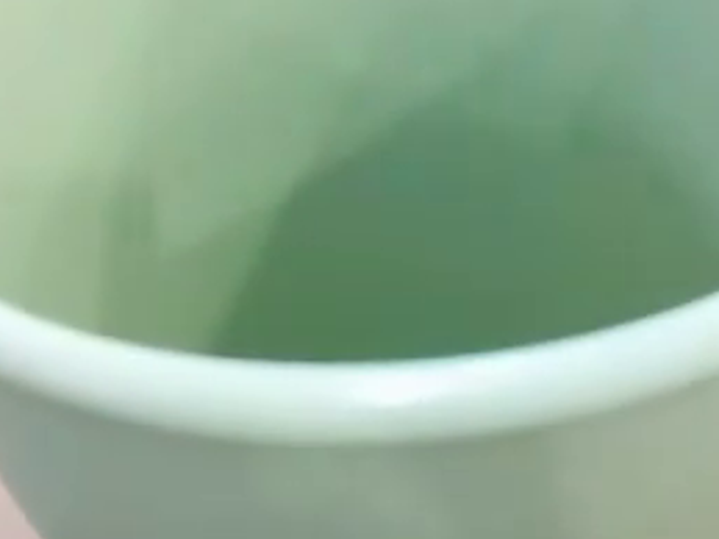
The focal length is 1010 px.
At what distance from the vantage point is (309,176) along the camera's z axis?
0.131 metres

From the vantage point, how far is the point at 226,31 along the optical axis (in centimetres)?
11.6

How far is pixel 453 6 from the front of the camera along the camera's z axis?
11.9cm

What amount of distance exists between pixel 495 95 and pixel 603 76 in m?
0.014

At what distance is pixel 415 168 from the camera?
13.2 centimetres

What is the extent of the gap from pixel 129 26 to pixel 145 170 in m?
0.018

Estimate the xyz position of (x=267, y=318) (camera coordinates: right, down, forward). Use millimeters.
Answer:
(-13, 7, 141)

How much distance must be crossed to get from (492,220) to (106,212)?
0.052m

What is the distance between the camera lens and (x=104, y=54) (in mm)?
106

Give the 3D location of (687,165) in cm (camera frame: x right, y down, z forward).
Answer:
(3.9, -1.2, 11.4)

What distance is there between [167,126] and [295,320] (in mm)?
38

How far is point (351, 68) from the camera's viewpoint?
4.86 inches

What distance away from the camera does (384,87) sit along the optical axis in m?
0.125

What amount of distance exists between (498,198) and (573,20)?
0.091ft

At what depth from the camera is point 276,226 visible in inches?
5.25

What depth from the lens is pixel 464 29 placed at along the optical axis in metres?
0.121

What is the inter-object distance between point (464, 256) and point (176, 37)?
0.170ft

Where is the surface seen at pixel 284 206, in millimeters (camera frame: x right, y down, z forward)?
(-10, -8, 132)
